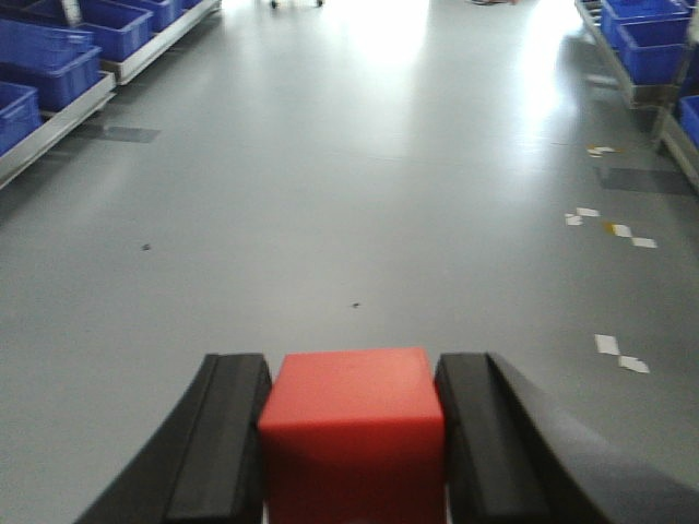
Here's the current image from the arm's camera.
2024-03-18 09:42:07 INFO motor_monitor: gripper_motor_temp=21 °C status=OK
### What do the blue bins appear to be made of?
The blue bins appear to be made of plastic.

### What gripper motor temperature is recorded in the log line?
The recorded gripper motor temperature is 21 °C.

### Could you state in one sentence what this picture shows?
The picture shows a red block between the dark fingers of a gripper, above a grey floor with blue bins along both sides.

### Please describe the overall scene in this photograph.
The photograph looks across a smooth, shiny grey floor in an indoor space, with blue plastic bins on racks along both sides. In the foreground, a red block sits between the dark fingers of a gripper. A few small white patches are visible on the floor to the right.

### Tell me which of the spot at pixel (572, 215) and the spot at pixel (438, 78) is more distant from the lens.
the spot at pixel (438, 78)

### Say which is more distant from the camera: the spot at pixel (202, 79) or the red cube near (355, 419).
the spot at pixel (202, 79)

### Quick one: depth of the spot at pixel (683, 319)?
approx. 5.1 ft

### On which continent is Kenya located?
Kenya is located in Africa.

